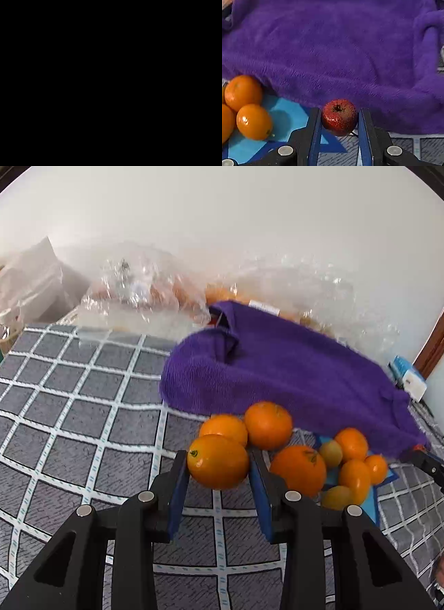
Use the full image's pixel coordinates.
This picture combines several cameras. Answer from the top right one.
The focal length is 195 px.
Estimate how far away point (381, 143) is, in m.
0.083
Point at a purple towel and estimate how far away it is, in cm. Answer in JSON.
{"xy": [336, 45], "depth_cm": 22.6}
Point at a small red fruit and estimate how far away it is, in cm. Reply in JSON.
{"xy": [338, 117], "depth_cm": 10.7}
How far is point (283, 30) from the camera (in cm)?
26.4
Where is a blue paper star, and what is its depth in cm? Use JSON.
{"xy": [280, 117], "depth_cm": 16.8}
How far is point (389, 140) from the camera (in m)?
0.086
